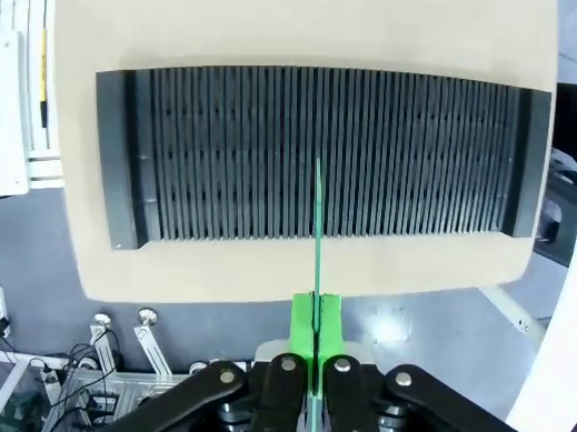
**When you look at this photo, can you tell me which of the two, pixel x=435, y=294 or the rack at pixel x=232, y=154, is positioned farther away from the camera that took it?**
pixel x=435, y=294

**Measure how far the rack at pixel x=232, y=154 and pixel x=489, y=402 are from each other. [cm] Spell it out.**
two hundred twenty-one centimetres

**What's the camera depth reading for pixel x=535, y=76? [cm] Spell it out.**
forty-one centimetres

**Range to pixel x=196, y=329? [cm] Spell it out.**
one hundred fifty-one centimetres

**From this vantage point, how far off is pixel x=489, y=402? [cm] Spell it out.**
one hundred eighty-eight centimetres

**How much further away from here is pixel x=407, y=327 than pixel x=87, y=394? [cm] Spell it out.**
twenty-seven centimetres

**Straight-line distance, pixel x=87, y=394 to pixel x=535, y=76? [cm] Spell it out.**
one hundred seventy-one centimetres

